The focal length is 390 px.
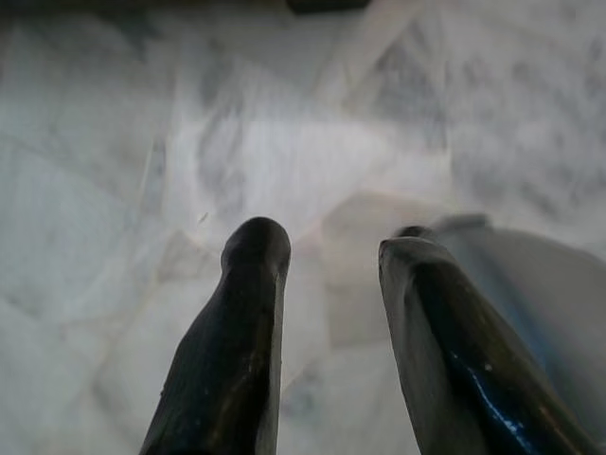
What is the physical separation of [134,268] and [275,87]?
1.278 ft

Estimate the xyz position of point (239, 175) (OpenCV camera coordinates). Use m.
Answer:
(-0.113, -0.087, 0.645)

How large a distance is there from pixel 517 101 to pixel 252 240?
660 mm

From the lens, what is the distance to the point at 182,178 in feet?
2.15

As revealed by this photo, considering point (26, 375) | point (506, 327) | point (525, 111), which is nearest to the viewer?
point (506, 327)

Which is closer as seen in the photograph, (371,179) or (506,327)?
(506,327)

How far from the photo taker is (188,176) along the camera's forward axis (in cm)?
65.4

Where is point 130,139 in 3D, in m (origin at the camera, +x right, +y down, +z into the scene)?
(-0.309, -0.154, 0.673)

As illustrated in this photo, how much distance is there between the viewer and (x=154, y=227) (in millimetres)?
658

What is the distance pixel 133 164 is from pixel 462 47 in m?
0.58

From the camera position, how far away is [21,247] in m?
0.70

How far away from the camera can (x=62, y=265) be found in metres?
0.69

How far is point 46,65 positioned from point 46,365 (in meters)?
0.60

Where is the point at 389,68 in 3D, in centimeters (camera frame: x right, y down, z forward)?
(13.5, -25.9, 62.6)

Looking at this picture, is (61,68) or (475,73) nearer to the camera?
(475,73)

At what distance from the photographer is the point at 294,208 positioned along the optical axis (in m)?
0.64

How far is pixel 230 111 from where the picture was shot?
2.128 ft

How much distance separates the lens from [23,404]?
2.519ft

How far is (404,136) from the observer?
623 millimetres

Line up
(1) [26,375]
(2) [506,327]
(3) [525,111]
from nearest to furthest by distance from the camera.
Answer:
(2) [506,327], (3) [525,111], (1) [26,375]

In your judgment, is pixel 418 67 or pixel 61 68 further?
pixel 61 68

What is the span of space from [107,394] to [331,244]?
50.0 cm

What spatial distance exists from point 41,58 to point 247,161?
54.4cm
